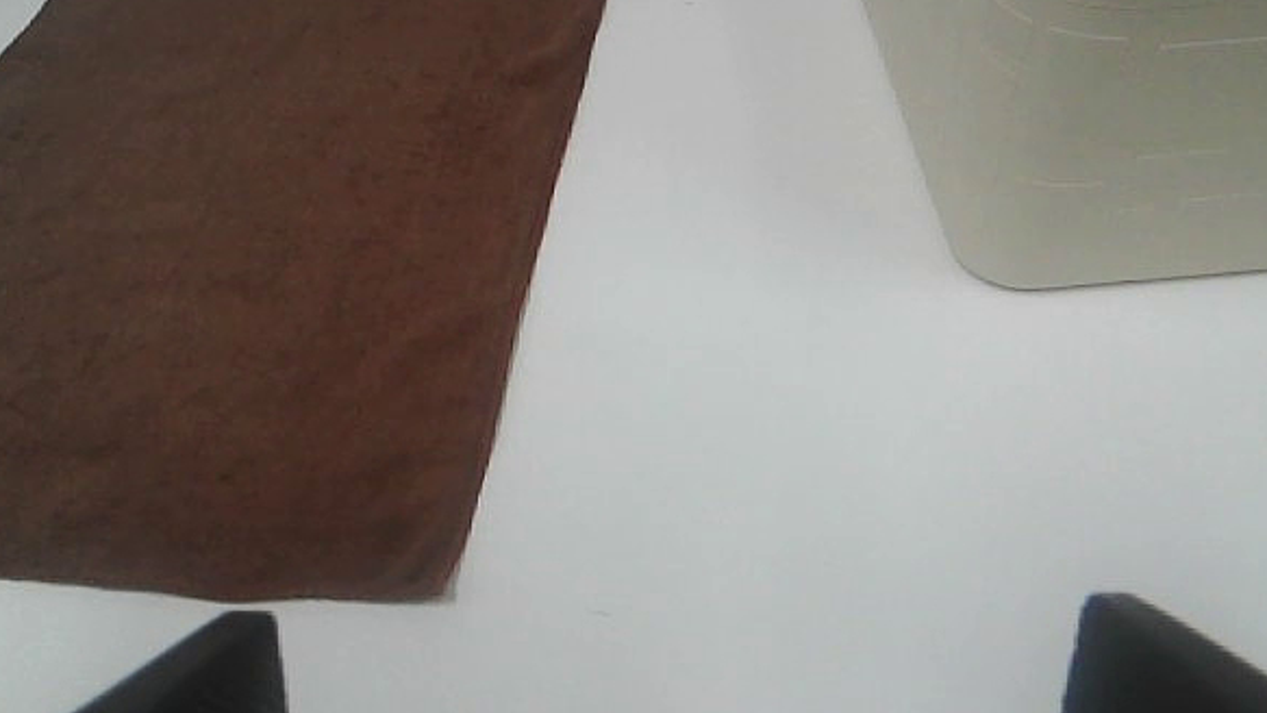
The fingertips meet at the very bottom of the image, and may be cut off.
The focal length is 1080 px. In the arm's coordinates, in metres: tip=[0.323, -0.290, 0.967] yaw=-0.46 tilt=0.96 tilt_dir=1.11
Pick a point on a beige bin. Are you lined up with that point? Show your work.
Beige bin: pixel (1124, 111)
Where the gripper would land if lowered straight down: below the image
Error right in the image ≈ 0.168 m
Error up in the image ≈ 0.258 m
Image right, in the arm's axes = (cos(yaw), sin(yaw)) = (cos(-0.46), sin(-0.46)) = (0.896, -0.444)
Image up, in the arm's axes = (-sin(yaw), cos(yaw)) = (0.444, 0.896)
Move = error right · image right + error up · image up = 0.168 · (0.896, -0.444) + 0.258 · (0.444, 0.896) = (0.265, 0.157) m
New position = tip + move = (0.323, -0.290) + (0.265, 0.157) = (0.588, -0.133) m
Distance to move = √(0.265² + 0.157²) = 0.308 m
Lined up (within 0.02 m)? 0.308 ≥ 0.02, so no
